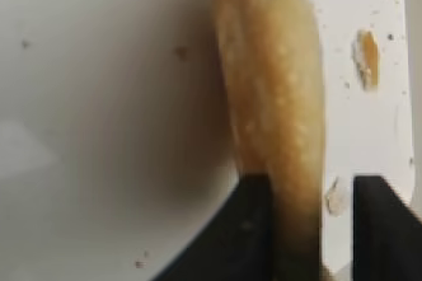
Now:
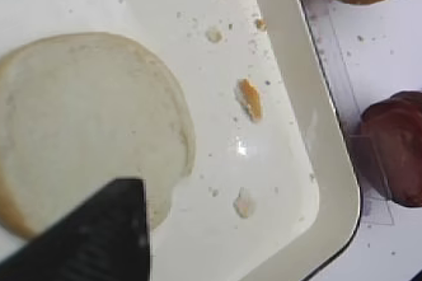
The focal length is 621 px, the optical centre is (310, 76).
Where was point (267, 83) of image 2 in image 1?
[390, 37]
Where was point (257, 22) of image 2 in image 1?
out of view
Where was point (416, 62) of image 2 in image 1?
out of view
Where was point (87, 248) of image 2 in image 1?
on the gripper
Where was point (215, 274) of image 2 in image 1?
out of view
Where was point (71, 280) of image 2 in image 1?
on the gripper
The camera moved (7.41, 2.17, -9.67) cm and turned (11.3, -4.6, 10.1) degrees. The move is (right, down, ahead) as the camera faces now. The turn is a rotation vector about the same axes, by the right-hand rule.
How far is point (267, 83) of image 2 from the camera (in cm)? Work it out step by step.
Same point in image 1: (390, 37)
Lens distortion: small
Without the rotation = (390, 37) rotated by (-11.3, 4.6, -10.1) degrees = (444, 142)
Disparity in x = 444 - 267 = 177 px
Pixels from centre = 444 - 310 = 134 px
Depth = (focal length × move right - pixels from centre × move ahead) / disparity = (621 × 7.41 - 134 × (-9.67)) / 177 = (4601.61 - (-1295.78)) / 177 = 5897.39 / 177 = 33.3 cm
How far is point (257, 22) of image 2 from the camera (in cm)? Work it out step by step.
Same point in image 1: out of view, so can't triangulate
Depth ≈ 33.3 cm
